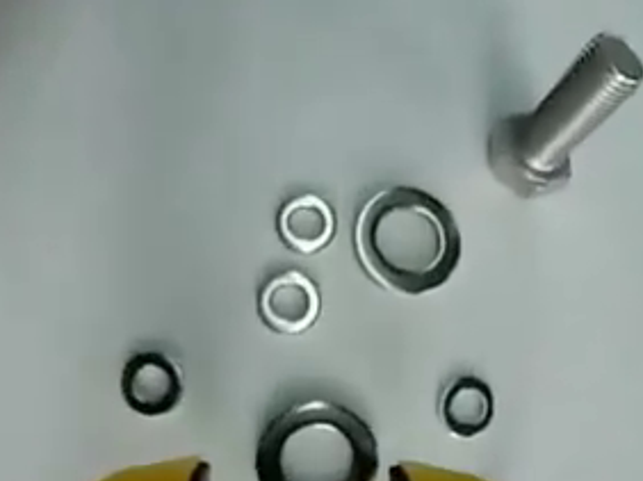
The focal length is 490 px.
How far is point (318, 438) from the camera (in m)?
0.131
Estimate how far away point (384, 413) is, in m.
0.134
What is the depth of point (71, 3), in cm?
18.1
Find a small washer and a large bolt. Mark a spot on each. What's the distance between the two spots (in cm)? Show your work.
Small washer: at (288, 324), depth ≈ 14.1 cm
Large bolt: at (530, 144), depth ≈ 14.1 cm
Gap across the image ≈ 9.8 cm
Depth gap = 14.1 − 14.1 = 0.0 cm
Straight-line distance = √(gap across the image² + depth gap²) = √(9.8² + 0.0²) = 9.8 cm
